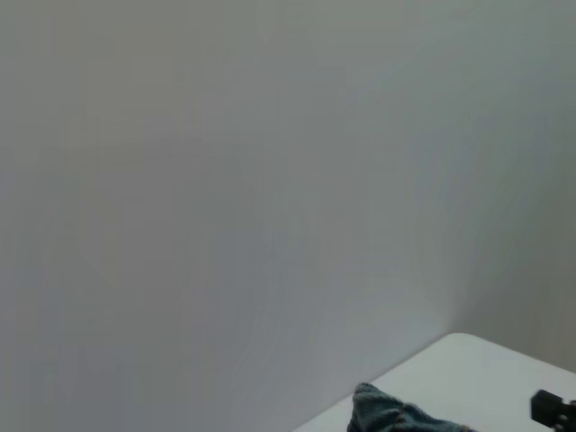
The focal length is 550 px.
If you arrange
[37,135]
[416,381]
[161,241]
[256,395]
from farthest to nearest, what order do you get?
[416,381], [256,395], [161,241], [37,135]

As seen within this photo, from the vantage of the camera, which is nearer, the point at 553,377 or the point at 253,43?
the point at 253,43

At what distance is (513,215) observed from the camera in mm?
775

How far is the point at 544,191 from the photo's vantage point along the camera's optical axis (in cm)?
81.2

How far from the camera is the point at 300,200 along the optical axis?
0.512 meters

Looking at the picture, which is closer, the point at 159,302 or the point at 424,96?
the point at 159,302

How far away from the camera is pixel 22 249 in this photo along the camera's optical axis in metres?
0.350

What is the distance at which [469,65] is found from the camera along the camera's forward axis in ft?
2.081

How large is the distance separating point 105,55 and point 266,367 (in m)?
0.317

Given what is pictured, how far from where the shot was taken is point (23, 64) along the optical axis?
32.8 centimetres

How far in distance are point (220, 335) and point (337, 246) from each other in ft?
0.501

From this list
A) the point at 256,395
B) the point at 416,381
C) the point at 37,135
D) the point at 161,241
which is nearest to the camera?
the point at 37,135

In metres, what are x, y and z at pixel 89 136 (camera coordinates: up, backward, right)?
(0.054, -0.363, -0.127)

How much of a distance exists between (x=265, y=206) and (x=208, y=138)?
0.290ft

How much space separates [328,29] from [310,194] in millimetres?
149

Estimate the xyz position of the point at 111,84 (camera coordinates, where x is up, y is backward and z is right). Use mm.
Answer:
(89, -366, -113)

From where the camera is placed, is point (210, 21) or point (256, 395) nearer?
point (210, 21)

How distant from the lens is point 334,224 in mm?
549

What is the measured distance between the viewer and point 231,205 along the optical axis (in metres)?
0.460

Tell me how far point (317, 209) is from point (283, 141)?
0.268ft

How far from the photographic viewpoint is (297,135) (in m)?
0.492

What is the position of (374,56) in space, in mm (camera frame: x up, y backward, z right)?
(158, -535, 90)

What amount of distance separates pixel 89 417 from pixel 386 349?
14.25 inches
